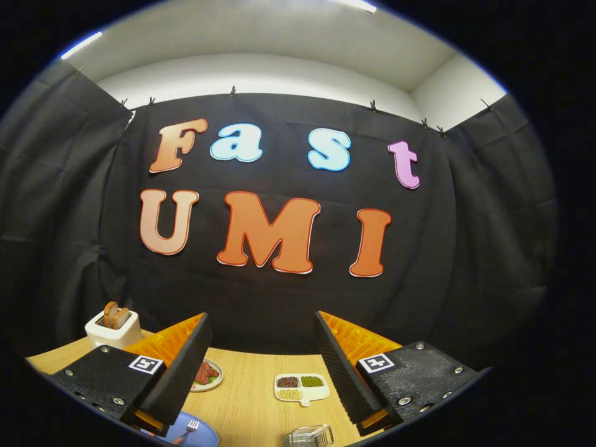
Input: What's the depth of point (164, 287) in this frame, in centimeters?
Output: 66.8 centimeters
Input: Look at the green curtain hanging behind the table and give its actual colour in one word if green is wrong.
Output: Black
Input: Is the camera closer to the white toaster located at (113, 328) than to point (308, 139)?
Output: yes
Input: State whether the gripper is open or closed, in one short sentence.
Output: The gripper is open.
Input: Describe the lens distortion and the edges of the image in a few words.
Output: Strong fisheye distortion with dark corners
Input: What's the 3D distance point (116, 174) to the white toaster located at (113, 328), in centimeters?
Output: 80.3 centimeters
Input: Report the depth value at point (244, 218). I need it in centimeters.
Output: 71.1 centimeters
